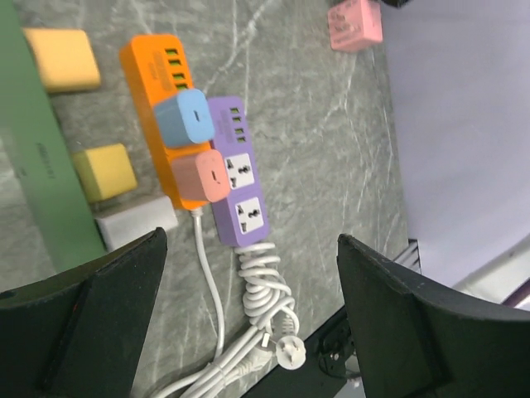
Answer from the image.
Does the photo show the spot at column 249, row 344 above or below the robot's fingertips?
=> below
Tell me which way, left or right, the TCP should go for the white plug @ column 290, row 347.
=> right
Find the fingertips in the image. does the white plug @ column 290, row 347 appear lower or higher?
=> lower
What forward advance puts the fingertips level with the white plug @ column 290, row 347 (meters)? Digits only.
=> 0.021
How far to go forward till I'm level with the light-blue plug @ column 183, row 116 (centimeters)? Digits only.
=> 13.1
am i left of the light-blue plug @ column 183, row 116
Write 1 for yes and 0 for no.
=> 0
